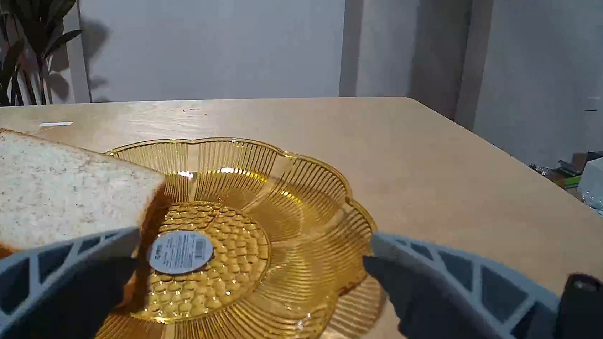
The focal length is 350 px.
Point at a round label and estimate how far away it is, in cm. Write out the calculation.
Pixel: (177, 251)
Edge pixels: (149, 252), (212, 252)
Span in pixels = 212 - 149 = 63 px
Physical span ≈ 3.9 cm
Depth = focal length · physical span / span in pixels = 350 · 3.9 / 63 = 21.7 cm
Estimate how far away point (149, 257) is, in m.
0.201
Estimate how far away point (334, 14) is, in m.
1.579
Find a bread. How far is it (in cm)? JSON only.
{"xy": [19, 192], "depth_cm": 18.9}
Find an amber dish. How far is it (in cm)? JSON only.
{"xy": [285, 226], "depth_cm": 22.6}
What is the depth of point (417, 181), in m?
0.294
